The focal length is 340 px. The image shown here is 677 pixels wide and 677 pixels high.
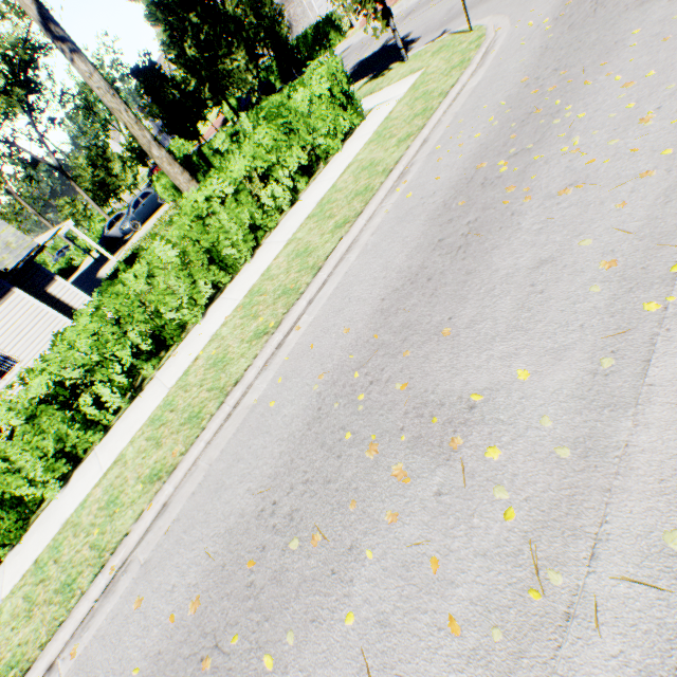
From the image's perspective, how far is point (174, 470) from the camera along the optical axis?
4891 millimetres

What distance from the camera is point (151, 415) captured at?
248 inches

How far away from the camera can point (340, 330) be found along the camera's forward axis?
4.86 metres

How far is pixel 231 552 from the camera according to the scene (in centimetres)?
362

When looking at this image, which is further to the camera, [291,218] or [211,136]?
[211,136]

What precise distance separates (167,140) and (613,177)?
97.5 metres

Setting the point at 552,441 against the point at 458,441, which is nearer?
the point at 552,441

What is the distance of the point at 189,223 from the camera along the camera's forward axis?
288 inches

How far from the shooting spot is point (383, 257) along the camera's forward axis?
534 centimetres

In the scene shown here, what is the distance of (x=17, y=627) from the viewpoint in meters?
4.74

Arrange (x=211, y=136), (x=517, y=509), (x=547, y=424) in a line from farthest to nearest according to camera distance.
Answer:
(x=211, y=136) > (x=547, y=424) > (x=517, y=509)

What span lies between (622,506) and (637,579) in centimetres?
39

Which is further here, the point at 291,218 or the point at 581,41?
the point at 291,218

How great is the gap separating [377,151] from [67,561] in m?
9.54

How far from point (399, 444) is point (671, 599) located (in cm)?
192

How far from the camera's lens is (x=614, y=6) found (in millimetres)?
5969

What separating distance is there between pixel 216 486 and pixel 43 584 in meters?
3.34

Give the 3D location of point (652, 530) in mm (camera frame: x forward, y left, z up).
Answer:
(2021, -1873, -1147)

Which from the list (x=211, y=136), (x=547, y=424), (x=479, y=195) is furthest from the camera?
(x=211, y=136)

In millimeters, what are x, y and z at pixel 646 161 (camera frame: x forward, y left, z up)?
(3623, -3300, 1896)

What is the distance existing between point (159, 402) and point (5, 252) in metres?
11.6

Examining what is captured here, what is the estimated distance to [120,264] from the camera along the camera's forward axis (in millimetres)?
7246

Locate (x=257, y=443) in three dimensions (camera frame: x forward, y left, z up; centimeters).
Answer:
(441, 105, -137)
